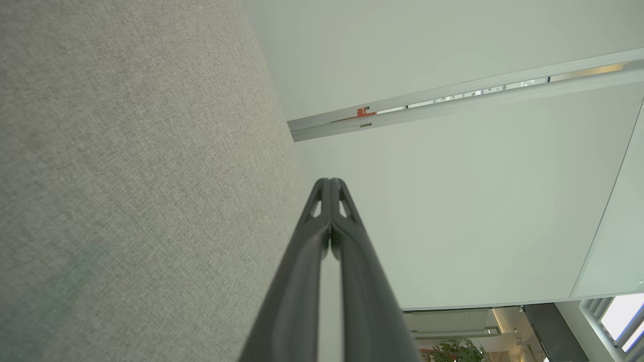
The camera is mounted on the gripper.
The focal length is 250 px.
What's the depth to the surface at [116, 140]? approximately 14.1 centimeters
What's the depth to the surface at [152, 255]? approximately 15.3 centimeters
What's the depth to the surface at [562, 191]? approximately 74.4 centimeters
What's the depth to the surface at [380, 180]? approximately 80.9 centimeters
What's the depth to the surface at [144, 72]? approximately 16.3 centimeters
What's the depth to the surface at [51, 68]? approximately 11.4 centimeters
